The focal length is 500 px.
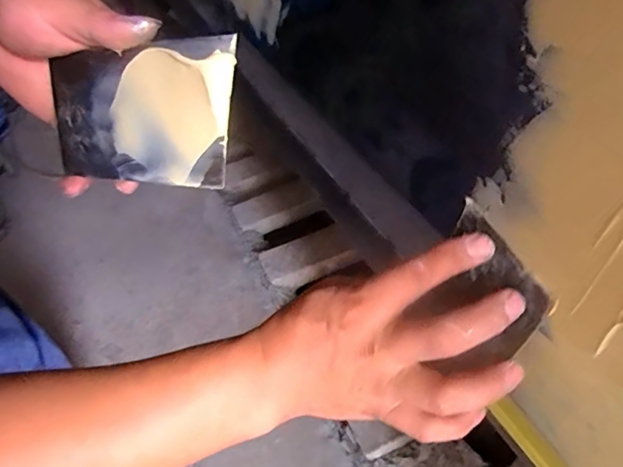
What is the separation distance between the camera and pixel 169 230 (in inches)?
51.62

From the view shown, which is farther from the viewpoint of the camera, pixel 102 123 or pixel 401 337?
pixel 102 123

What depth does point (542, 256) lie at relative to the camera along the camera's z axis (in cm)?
24.8

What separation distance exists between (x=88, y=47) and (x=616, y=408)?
330 mm

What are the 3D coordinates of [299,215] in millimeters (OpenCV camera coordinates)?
(-33, -48, 1299)

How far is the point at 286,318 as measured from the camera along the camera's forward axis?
11.42 inches

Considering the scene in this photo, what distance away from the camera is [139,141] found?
275mm

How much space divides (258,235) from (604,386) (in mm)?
1070

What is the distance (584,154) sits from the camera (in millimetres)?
200

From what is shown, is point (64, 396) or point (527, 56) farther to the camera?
point (64, 396)

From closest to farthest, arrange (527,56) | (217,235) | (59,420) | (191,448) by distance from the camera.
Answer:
(527,56) → (59,420) → (191,448) → (217,235)

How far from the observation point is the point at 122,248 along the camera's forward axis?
49.38 inches

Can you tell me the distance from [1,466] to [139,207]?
3.975 ft

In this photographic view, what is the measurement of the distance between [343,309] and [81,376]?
147 millimetres

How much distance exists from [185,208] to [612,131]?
1262 mm

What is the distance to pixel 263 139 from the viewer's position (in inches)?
53.57

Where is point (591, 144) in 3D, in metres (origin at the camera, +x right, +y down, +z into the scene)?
(0.110, -0.035, 0.194)

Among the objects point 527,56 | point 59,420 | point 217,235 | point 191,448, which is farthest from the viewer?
point 217,235

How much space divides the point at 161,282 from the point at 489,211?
91.8cm

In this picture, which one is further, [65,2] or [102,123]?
[102,123]

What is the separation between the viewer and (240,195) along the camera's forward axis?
54.06 inches

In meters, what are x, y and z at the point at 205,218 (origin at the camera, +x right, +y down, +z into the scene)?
(-0.281, -0.041, 1.318)

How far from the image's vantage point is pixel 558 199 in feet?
0.73
